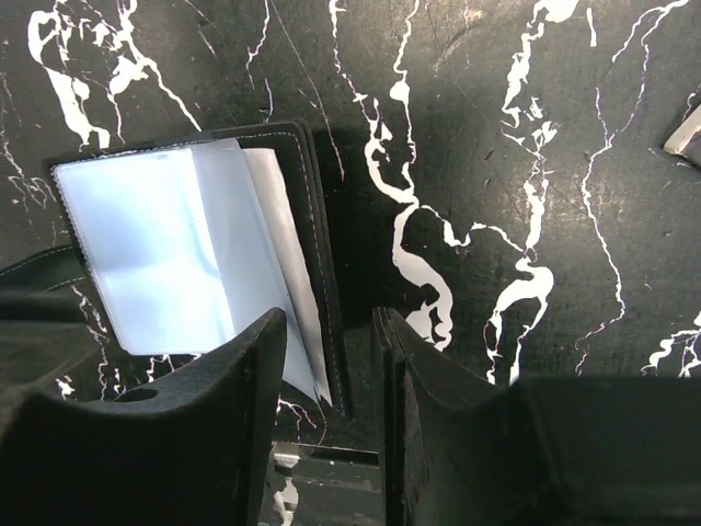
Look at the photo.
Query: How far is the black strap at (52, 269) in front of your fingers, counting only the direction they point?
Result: 53 mm
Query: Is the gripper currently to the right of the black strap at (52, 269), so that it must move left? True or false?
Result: true
